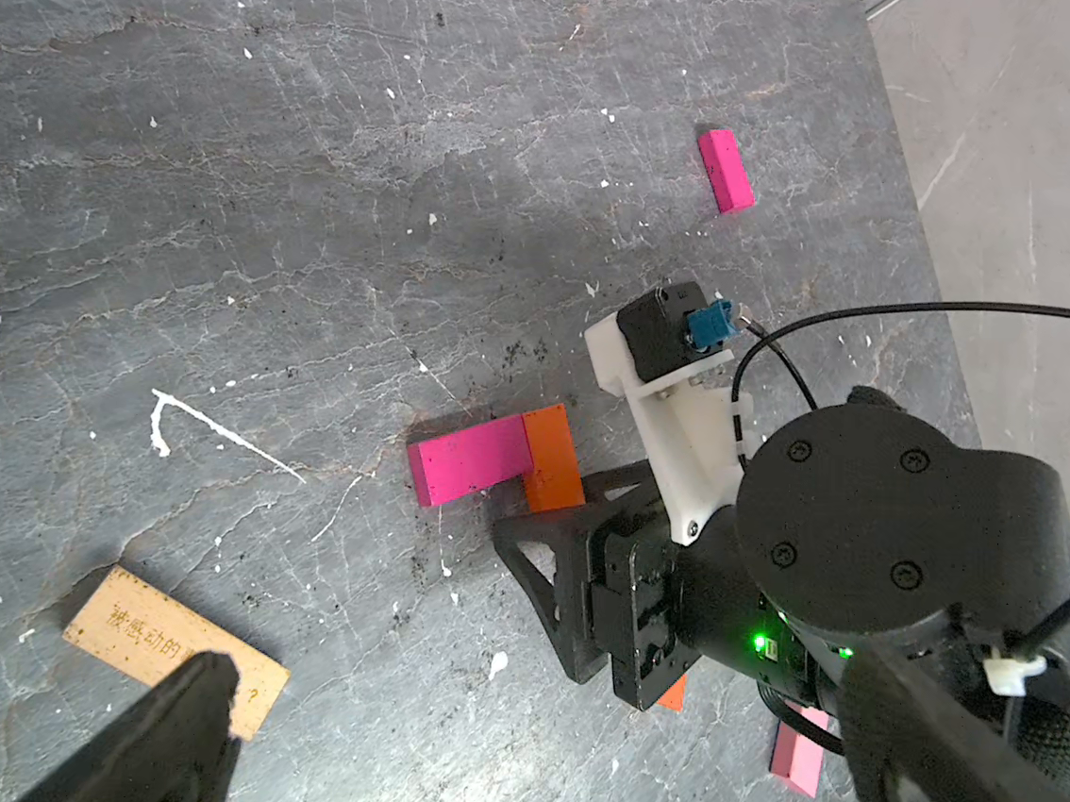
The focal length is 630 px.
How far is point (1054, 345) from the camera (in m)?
0.68
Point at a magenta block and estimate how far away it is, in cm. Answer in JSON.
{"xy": [464, 460], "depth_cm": 30.8}
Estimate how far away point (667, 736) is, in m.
0.36
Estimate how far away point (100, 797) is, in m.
0.07
